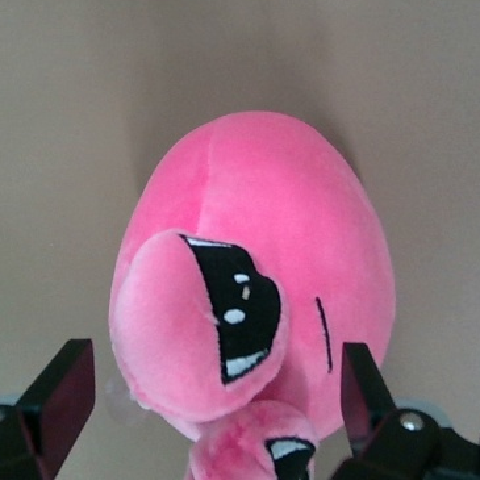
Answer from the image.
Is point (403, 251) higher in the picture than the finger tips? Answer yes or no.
yes
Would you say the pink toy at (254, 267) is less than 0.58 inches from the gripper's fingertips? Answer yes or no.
no
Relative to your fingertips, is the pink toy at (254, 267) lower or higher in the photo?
higher
